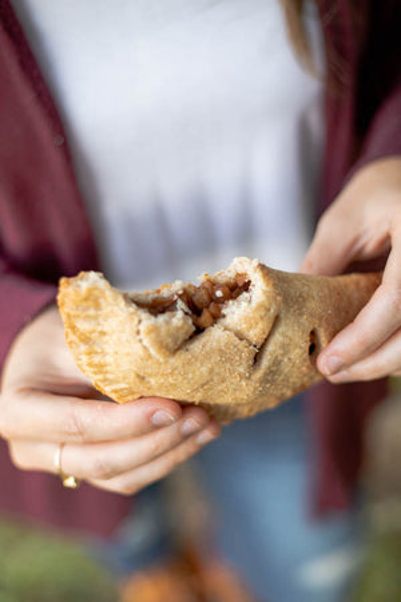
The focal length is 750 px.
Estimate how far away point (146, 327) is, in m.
0.295
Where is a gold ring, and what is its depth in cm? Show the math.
Location: (62, 475)
Endpoints: (58, 447), (72, 488)
Size in pixels = sqrt((72 - 58)^2 + (488 - 447)^2) = 43 px
Physical size: about 2.1 cm
Depth = focal length * physical size / size in pixels = 750 * 2.1 / 43 = 36.6 cm
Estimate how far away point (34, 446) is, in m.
0.367
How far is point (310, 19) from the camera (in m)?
0.422
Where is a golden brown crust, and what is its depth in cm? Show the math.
Location: (219, 352)
Endpoints: (70, 347), (353, 317)
Size in pixels = sqrt((353 - 70)^2 + (347 - 317)^2) = 285 px
Physical size: about 11.9 cm
Depth = focal length * physical size / size in pixels = 750 * 11.9 / 285 = 31.3 cm
